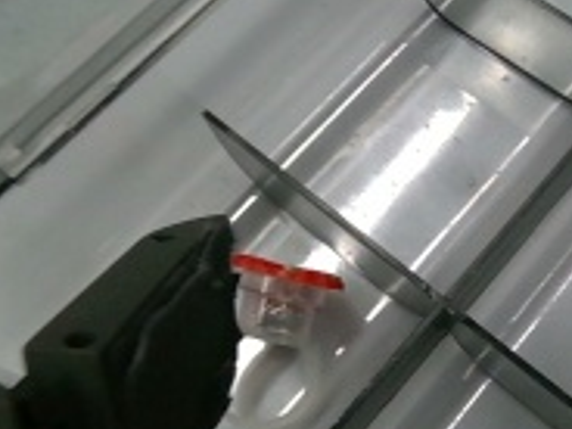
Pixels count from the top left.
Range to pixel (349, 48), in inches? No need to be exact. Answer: 6 inches.
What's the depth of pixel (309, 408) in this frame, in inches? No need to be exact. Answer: 5 inches.
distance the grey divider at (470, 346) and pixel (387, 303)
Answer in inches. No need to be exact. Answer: 1 inch.
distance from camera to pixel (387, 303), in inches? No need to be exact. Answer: 5 inches.
